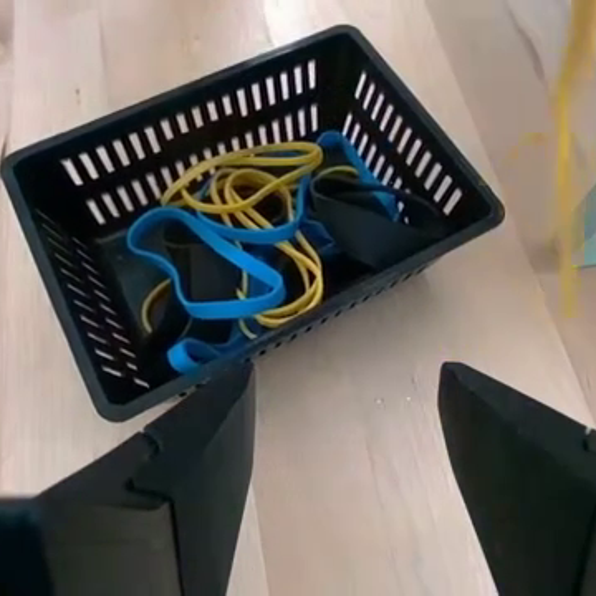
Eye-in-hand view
- What's the horizontal offset of the small black basket at pixel (86, 179) from the tool tip in this view, in cm? Return JSON. Use signs: + is right.
- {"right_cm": -10.0}
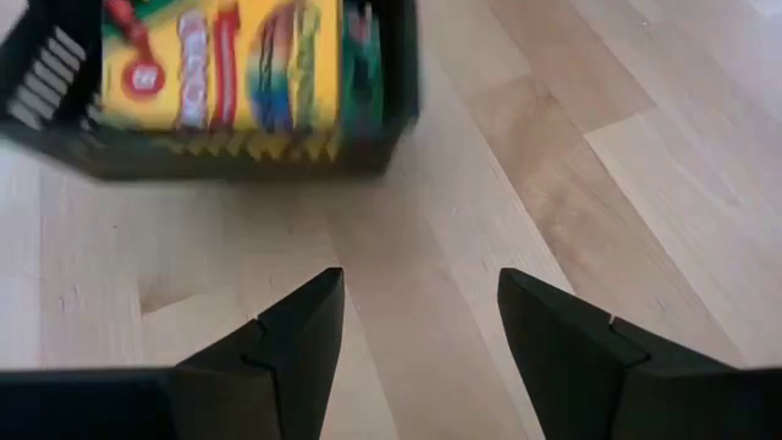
- What's the horizontal offset of the small black basket at pixel (50, 49) from the tool tip in this view, in cm? Return JSON. Positive means right.
- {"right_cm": -14.9}
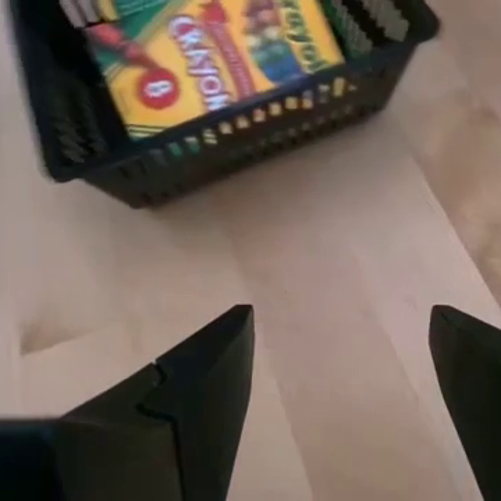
- What's the horizontal offset of the small black basket at pixel (148, 169) from the tool tip in this view, in cm? Return JSON. Count right as positive.
- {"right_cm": -7.1}
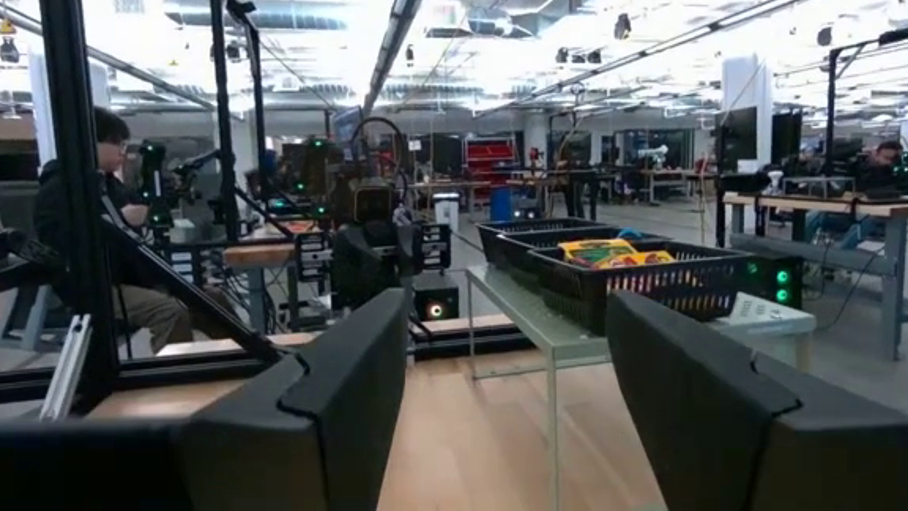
- What's the horizontal offset of the basket at pixel (691, 283) from the tool tip in this view, in cm? Return JSON. Count right as positive.
- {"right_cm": 16.4}
